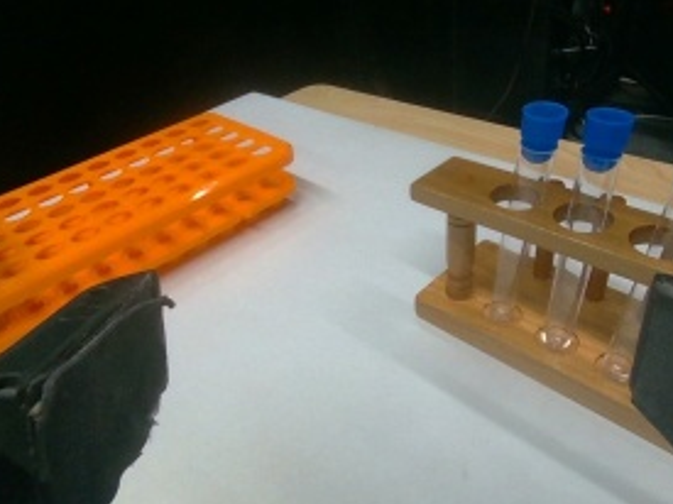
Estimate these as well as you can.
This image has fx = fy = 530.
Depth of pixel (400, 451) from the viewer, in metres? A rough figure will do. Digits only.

0.23

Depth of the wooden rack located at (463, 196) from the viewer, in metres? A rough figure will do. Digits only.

0.23

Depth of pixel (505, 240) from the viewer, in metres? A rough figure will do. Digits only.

0.24

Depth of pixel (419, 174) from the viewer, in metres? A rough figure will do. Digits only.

0.43

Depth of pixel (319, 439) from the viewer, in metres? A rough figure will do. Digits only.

0.24

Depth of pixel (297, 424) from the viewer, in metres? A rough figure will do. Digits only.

0.25

